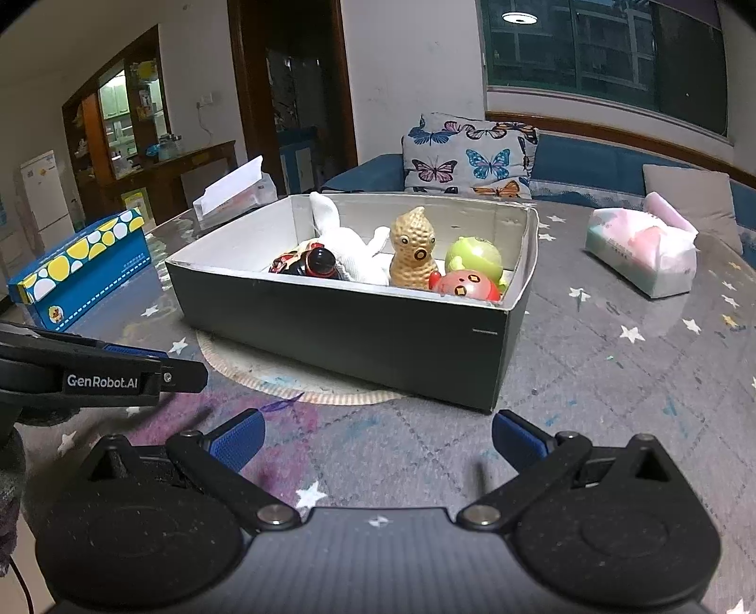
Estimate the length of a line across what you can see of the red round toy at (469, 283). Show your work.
Physical span ≈ 4.1 cm
Edge pixels: (437, 279), (497, 288)
Span in the image = √((497 − 437)² + (288 − 279)²) = 61 px
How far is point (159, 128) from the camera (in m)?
2.508
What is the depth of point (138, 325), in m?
0.323
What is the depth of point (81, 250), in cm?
34.6
